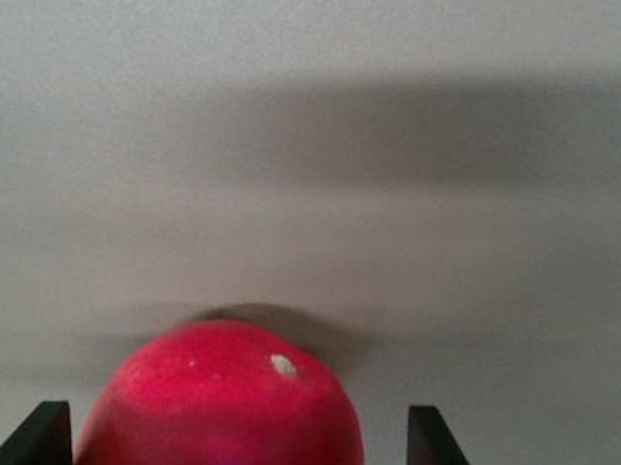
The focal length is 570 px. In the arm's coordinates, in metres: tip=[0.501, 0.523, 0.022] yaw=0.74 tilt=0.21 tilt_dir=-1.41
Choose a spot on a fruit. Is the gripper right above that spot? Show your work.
Fruit: pixel (221, 448)
Spot straight below the gripper: (244, 418)
Gap right in the image ~ 0.000 m
Gap up in the image ~ 0.012 m, after correcting for the viewing angle (in raw pixels, the point is below the landing spot)
Image right, in the arm's axes = (cos(yaw), sin(yaw)) = (cos(0.74), sin(0.74)) = (0.738, 0.674)
Image up, in the arm's axes = (-sin(yaw), cos(yaw)) = (-0.674, 0.738)
Move = gap right * image right + gap up * image up = 0.000 * (0.738, 0.674) + 0.012 * (-0.674, 0.738) = (-0.008, 0.009) m
New position = tip + move = (0.501, 0.523) + (-0.008, 0.009) = (0.493, 0.532) m
Length of the move = sqrt((-0.008)**2 + 0.009**2) = 0.012 m
Lined up (within 0.02 m)? 0.012 < 0.02, so yes
